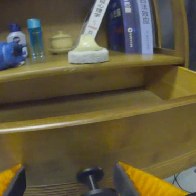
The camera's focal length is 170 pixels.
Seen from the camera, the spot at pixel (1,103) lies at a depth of 16 in.
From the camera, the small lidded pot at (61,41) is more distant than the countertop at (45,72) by 8 in.
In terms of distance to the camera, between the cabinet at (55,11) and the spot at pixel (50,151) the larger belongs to the cabinet at (55,11).
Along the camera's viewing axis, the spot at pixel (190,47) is 35 in out.
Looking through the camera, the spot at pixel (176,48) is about 14 in away.
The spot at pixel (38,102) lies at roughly 16 in from the camera.
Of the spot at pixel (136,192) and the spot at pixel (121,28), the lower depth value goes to the spot at pixel (136,192).
